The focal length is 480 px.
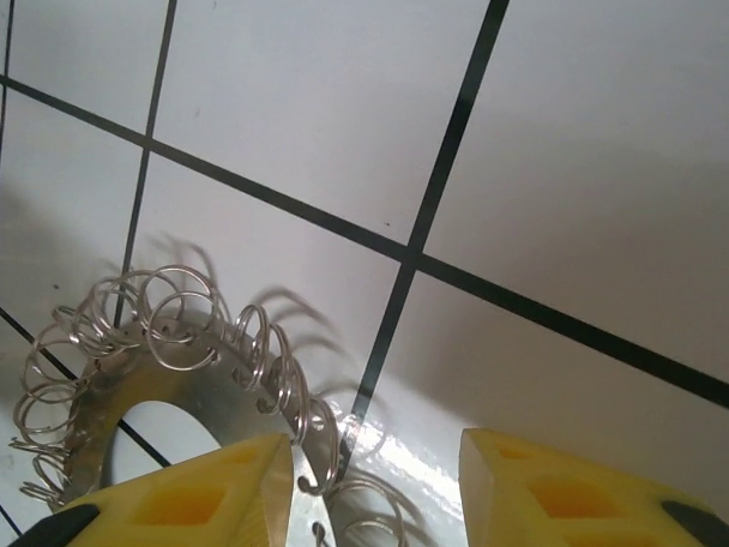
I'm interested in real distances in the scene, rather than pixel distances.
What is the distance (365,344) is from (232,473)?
4.9 cm

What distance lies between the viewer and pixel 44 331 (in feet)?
0.643

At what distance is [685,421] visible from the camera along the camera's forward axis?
8.2 cm

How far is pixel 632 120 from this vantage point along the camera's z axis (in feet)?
0.272

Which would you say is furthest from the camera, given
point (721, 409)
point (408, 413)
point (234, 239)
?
point (234, 239)

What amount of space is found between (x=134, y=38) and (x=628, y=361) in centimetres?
16.6

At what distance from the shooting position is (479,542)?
0.079 metres

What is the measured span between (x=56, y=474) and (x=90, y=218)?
11.4cm

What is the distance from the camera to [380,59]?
10.7 cm

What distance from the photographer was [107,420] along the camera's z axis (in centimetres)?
17.5

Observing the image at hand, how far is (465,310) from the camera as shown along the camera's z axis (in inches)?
3.98

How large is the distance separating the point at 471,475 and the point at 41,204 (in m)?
0.195

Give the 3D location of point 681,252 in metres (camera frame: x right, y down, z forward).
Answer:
(0.054, -0.004, 0.080)

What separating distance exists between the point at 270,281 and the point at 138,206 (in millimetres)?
62

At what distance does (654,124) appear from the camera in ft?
0.267

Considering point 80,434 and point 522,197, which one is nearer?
point 522,197

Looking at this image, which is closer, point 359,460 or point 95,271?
point 359,460

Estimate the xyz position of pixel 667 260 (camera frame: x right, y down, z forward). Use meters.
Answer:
(0.053, -0.002, 0.082)

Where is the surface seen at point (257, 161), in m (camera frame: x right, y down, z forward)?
(-0.029, -0.030, 0.129)

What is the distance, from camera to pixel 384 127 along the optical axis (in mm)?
108

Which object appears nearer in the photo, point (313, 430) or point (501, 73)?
point (501, 73)

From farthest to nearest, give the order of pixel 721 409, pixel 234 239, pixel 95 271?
pixel 95 271 > pixel 234 239 > pixel 721 409

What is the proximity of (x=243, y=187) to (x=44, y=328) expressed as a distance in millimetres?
128
